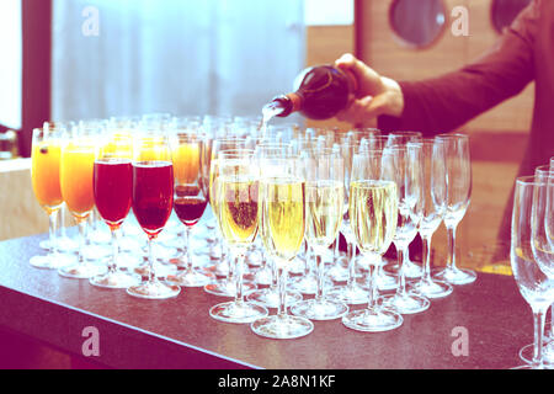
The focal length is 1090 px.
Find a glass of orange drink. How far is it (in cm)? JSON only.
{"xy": [79, 192], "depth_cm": 146.5}
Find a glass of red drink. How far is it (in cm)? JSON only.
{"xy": [153, 201], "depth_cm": 136.2}
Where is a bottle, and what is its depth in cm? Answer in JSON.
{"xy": [317, 94], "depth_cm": 161.8}
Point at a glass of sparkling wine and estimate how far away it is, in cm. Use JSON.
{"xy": [281, 238], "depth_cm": 121.5}
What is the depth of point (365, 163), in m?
1.25
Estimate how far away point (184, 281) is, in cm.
139.5
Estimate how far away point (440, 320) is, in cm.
125.6
